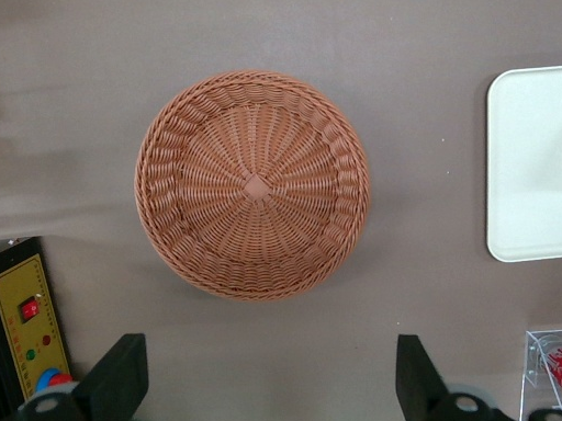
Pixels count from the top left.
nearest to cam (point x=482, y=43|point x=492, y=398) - Point x=482, y=43.
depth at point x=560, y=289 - 23.8 in.
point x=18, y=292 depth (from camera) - 22.0 in.
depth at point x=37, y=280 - 23.7 in.
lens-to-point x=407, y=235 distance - 23.5 in.
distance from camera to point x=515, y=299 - 24.0 in.
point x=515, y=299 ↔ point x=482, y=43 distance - 14.5 in.
